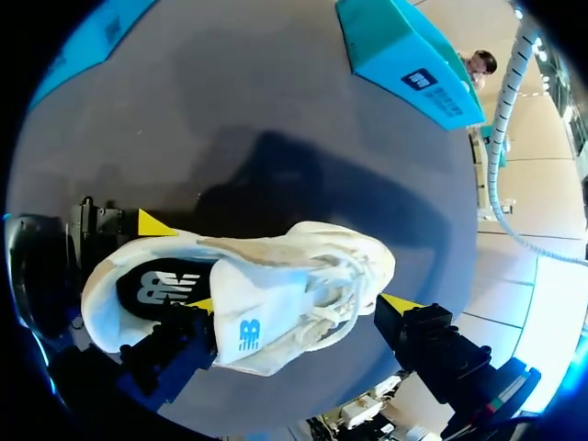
Q: What's the difference between how far point [454, 266] is and how far point [311, 105] is from the camera?
1) 219 mm
2) 49 mm
3) 103 mm
4) 23 mm
A: 1
Q: What's the difference between how far point [344, 345] is and how far point [200, 95] is from the camera?
1) 72 mm
2) 146 mm
3) 51 mm
4) 103 mm
A: 4
Q: What's the difference between how far point [201, 193] is and how far point [155, 273] is from the camera?
1) 82 mm
2) 49 mm
3) 30 mm
A: 2
Q: Give me the range from the camera to point [415, 181].
1) 76 mm
2) 155 mm
3) 37 mm
4) 314 mm
A: 4
Q: Could you work out the distance between point [201, 193] and point [200, 95]?
1) 115 mm
2) 184 mm
A: 1
Q: Next, the distance between point [454, 266] and point [155, 273].
1) 1262 mm
2) 638 mm
A: 2
Q: Find the distance between point [311, 105] and point [344, 345].
1) 349 mm
2) 663 mm
A: 1
